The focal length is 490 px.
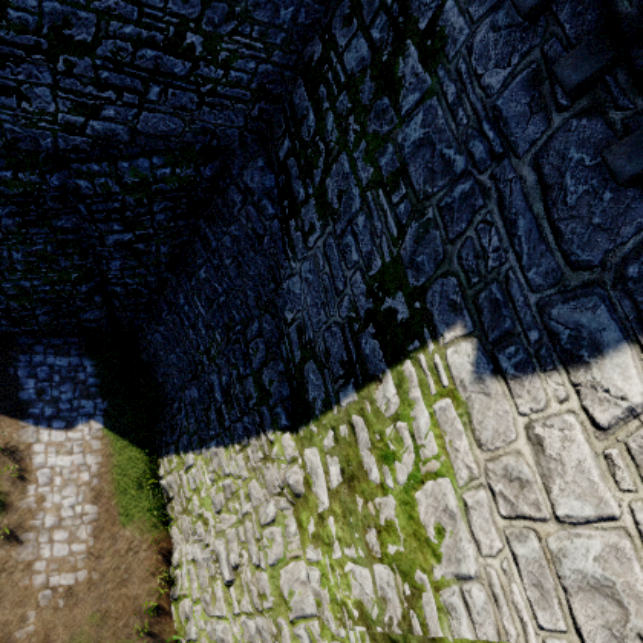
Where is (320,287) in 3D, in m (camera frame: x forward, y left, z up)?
(8.28, 0.06, 0.54)

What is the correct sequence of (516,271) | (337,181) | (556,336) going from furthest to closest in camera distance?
(337,181) > (516,271) > (556,336)

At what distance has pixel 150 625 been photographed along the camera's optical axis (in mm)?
10665

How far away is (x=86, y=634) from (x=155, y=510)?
10.1 ft

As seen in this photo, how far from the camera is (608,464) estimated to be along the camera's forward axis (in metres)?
4.30

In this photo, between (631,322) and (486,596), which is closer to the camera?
(631,322)

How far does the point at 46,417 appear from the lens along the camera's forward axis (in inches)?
463

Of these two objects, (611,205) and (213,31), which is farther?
(213,31)

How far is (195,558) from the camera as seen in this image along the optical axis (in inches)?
421

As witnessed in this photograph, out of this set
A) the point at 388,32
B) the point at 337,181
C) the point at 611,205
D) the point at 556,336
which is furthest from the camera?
the point at 337,181

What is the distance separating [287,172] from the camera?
9.47 m

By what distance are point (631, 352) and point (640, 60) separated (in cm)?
229

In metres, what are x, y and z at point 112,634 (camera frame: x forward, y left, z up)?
(10.20, 4.79, -7.19)

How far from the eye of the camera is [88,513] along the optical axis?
1115 centimetres

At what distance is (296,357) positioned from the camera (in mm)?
8902

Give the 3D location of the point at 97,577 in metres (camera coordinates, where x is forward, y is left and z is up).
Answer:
(10.59, 5.32, -6.08)

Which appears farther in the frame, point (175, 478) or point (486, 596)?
point (175, 478)

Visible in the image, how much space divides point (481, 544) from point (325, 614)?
3.83 meters

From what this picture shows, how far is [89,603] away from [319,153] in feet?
35.5

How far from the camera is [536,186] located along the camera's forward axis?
5034 millimetres

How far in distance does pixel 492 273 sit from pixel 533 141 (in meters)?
1.27

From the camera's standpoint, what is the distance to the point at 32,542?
10.3 meters

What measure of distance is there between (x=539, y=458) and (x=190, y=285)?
902 centimetres
